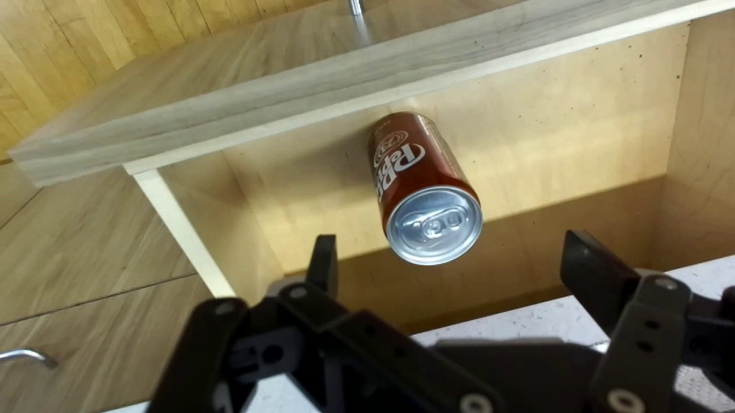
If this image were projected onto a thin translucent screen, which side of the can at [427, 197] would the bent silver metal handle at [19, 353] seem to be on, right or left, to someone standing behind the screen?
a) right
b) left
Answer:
a
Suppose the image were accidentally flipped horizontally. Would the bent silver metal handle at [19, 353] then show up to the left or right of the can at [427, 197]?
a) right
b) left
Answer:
a
